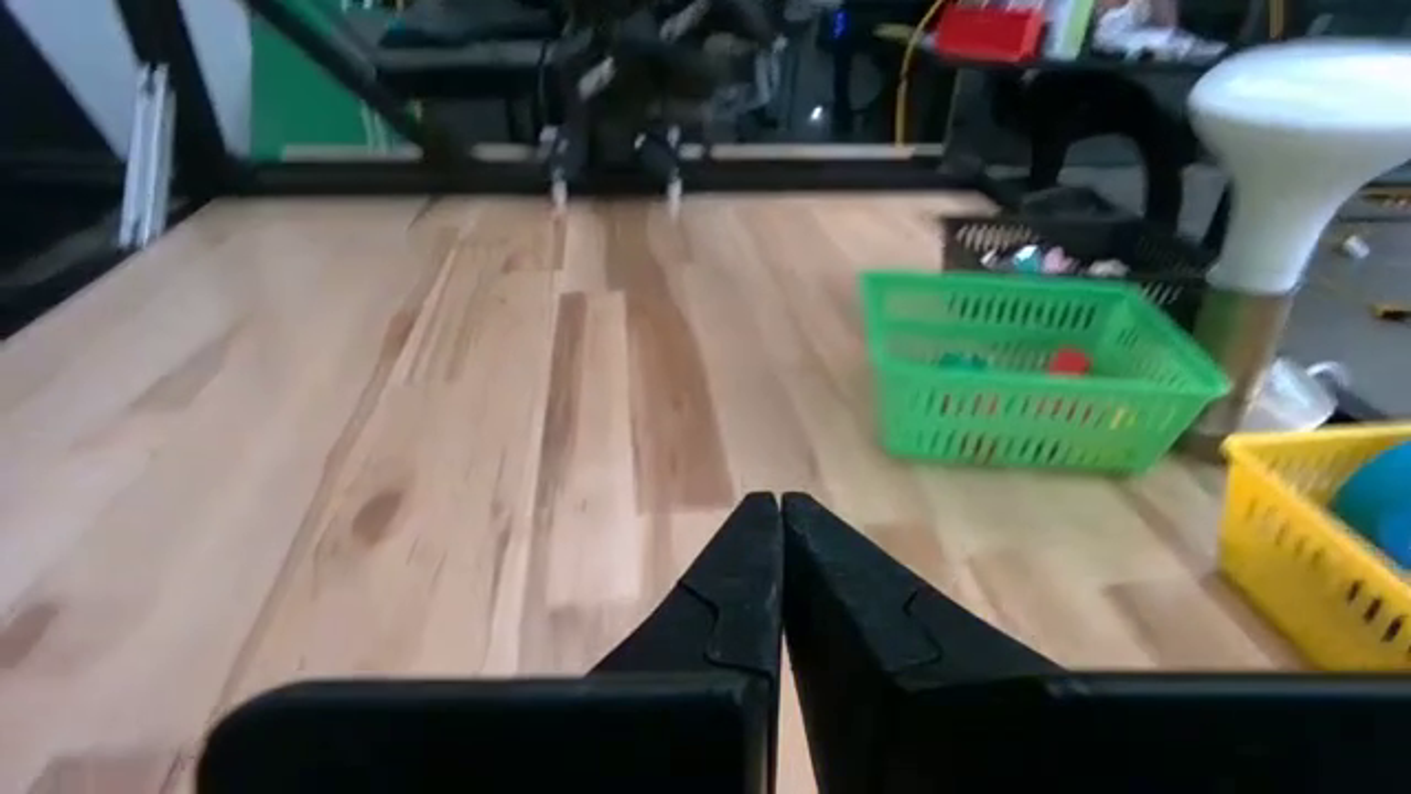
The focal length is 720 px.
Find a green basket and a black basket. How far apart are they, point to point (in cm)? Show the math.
Green basket: at (1006, 415), depth ≈ 31.9 cm
Black basket: at (1021, 230), depth ≈ 50.9 cm
Gap in the image plane ≈ 15.5 cm
Depth gap = 50.9 - 31.9 = 19.0 cm
Distance = √(gap in the image plane² + depth gap²) = √(15.5² + 19.0²) = 24.5 cm
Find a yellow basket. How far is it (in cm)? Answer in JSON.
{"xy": [1330, 592], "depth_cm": 23.3}
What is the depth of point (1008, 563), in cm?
29.1
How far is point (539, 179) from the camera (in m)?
0.68
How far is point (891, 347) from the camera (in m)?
0.41
